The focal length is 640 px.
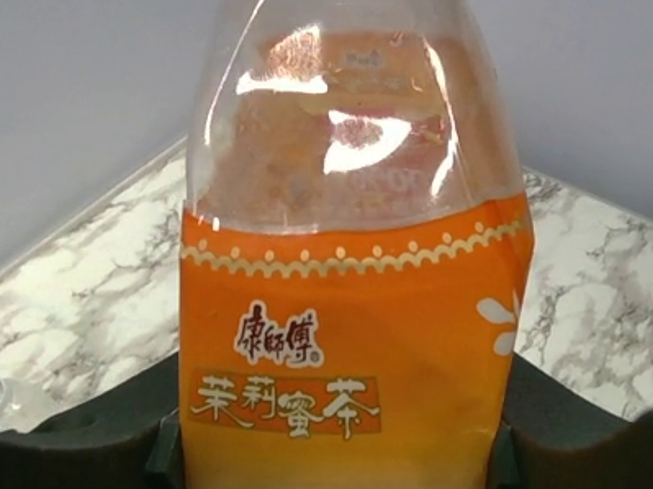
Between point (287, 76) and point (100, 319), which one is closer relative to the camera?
point (287, 76)

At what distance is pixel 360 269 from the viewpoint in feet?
0.226

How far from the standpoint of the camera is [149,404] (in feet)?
0.278

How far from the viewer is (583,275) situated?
69.4 cm

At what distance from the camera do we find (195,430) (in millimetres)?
77

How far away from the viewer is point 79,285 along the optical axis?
0.708 meters

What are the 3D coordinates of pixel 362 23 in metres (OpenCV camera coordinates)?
(0.004, -0.026, 0.075)

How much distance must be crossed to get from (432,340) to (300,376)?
15 mm

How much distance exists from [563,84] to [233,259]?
2.522ft

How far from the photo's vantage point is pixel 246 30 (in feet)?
0.258

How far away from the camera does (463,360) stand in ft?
0.235

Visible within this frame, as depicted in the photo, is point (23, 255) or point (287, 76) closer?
point (287, 76)

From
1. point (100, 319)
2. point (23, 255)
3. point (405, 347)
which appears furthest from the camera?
point (23, 255)

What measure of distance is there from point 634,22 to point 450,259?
0.707m

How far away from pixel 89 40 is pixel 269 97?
2.266 ft

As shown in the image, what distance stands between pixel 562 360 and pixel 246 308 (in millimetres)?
614

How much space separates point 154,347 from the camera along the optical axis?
2.145 feet

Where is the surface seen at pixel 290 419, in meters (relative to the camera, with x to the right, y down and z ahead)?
(-0.004, 0.019, 0.073)

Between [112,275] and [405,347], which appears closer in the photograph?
[405,347]

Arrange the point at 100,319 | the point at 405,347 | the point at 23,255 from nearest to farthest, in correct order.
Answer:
the point at 405,347
the point at 100,319
the point at 23,255

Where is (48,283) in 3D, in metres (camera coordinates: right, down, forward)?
(-0.295, 0.041, 0.712)

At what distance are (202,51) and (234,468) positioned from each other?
828 millimetres

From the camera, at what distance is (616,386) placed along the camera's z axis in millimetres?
602
